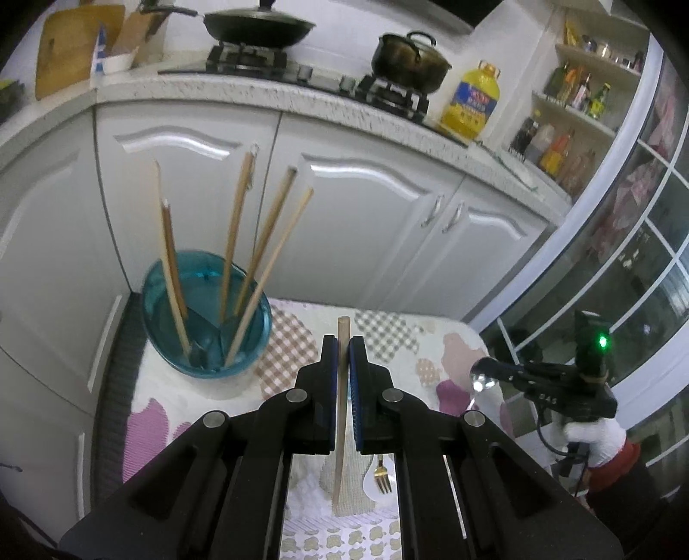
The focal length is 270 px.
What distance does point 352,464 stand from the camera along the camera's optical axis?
26.6 centimetres

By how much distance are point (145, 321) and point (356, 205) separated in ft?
1.714

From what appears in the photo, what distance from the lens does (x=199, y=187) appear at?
51.1 centimetres

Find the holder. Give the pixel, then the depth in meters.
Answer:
[206, 309], 0.254 meters

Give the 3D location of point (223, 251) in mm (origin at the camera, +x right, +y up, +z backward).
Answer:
(-316, 82, -667)

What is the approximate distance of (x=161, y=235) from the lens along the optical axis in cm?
19.0

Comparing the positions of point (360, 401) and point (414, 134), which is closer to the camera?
point (360, 401)

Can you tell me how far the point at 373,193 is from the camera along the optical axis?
58.6 cm

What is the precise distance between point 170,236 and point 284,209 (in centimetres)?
41.5

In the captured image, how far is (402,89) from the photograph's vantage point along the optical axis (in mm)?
586

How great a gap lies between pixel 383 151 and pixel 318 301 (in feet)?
1.743

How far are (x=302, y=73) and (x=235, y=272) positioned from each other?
1.554ft

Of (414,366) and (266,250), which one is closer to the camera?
(414,366)

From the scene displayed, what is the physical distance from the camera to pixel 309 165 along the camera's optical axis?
0.519m

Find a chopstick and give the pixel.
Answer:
[341,409]

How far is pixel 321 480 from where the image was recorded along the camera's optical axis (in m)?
0.242

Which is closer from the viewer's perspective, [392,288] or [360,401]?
[360,401]

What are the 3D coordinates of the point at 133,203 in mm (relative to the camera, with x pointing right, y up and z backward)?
(-523, 197, -498)

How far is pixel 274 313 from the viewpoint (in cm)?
37.9
